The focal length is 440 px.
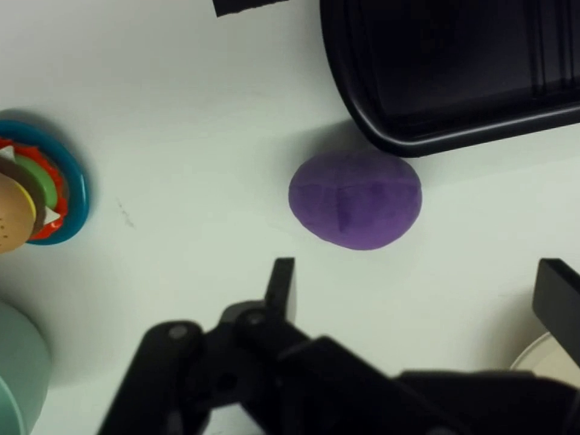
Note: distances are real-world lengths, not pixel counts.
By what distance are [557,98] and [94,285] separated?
1.241 ft

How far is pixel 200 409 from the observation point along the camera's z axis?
0.110 metres

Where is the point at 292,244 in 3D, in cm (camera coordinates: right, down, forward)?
(0.2, 2.2, 35.0)

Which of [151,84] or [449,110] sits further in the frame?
[151,84]

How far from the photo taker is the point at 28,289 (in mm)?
402

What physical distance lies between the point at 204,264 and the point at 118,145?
0.368 ft

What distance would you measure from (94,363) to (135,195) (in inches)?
6.78

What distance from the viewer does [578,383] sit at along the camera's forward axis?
0.350 meters

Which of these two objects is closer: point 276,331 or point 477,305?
point 276,331

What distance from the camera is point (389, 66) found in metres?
0.287

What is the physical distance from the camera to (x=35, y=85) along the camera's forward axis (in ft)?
1.117

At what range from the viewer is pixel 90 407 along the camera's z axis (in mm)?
438

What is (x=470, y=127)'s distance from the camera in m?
0.271

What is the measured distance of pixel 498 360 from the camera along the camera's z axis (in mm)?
358

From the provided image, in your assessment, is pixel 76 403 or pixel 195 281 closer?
pixel 195 281

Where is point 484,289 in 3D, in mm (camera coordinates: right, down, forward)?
(153, 56, 338)

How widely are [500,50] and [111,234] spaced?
0.318 meters

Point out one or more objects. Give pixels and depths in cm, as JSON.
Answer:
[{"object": "ball", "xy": [355, 199], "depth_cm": 25.1}]
